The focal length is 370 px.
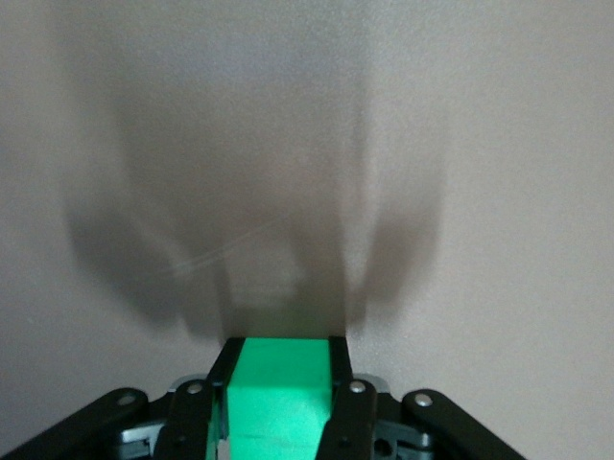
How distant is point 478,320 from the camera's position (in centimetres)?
15.4

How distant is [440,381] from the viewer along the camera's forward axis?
0.161 metres

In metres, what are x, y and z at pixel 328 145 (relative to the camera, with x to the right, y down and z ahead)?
(0.007, -0.033, 0.137)

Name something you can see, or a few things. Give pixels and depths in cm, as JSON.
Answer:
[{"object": "green cube", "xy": [280, 397], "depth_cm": 12.1}]

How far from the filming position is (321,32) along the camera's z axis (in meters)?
0.128

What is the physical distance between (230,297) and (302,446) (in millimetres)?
62

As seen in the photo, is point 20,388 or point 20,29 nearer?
point 20,29

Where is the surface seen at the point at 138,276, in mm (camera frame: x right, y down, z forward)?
(-70, 17, 151)

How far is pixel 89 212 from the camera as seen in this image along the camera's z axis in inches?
5.67

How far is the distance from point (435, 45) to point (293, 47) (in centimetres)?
4.9

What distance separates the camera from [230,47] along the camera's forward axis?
0.129m

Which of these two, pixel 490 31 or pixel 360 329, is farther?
pixel 360 329

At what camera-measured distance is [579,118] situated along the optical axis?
5.23 inches

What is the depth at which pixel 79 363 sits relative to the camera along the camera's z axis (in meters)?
0.161

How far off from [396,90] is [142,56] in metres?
0.091

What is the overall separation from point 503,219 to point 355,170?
0.061 meters

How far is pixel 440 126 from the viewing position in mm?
135
